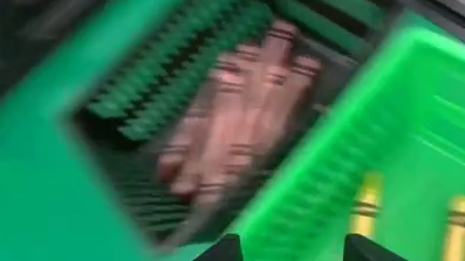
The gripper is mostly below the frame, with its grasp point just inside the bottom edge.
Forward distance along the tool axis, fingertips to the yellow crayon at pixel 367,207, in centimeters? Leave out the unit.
7.8

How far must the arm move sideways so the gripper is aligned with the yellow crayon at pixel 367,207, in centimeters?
4.4 to the right

